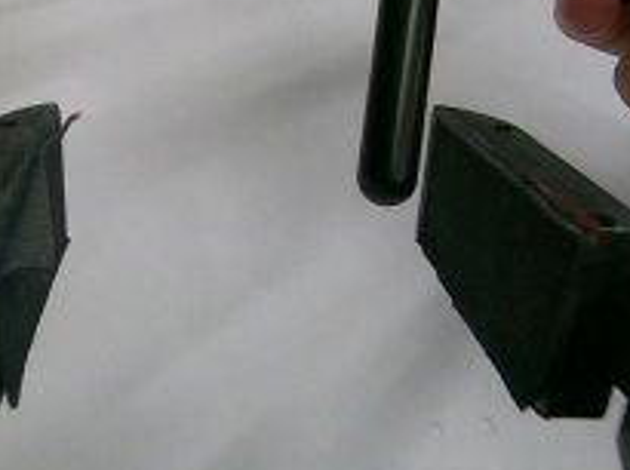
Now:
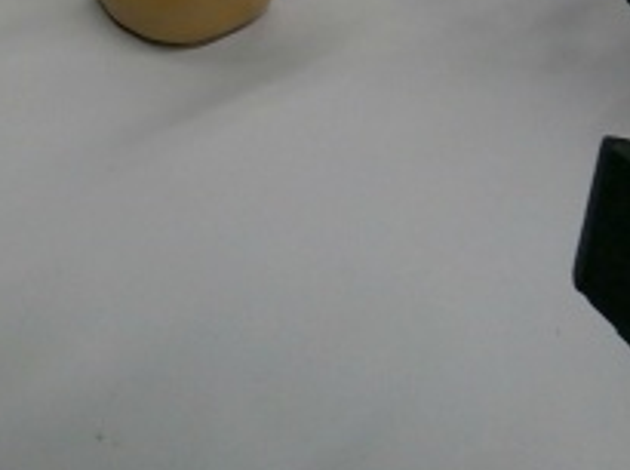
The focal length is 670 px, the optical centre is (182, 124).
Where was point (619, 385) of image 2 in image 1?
out of view
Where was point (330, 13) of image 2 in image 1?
[36, 42]
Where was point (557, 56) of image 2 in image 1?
[312, 95]
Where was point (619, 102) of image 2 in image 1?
hidden
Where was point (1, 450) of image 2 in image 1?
out of view
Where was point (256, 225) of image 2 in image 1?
out of view
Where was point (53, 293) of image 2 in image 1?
out of view
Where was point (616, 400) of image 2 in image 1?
out of view
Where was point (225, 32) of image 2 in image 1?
out of view
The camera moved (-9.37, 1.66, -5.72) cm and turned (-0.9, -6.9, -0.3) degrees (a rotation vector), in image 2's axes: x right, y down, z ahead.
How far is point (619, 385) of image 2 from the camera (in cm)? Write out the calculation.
Same point in image 1: out of view, so can't triangulate
Estimated depth ≈ 18.5 cm
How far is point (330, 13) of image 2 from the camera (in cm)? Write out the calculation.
Same point in image 1: (36, 42)
Lens distortion: small
With the camera's turn undone = (36, 42) rotated by (0.9, 6.9, 0.3) degrees = (119, 32)
Parallax in x = 119 − 330 = -211 px
Pixels from centre = 119 − 182 = -63 px
Depth = (focal length × move right − pixels from centre × move ahead) / parallax = (670 × (-9.37) − (-63) × (-5.72)) / (-211) = (-6277.9 − 360.36) / (-211) = -6638.26 / (-211) = 31.5 cm
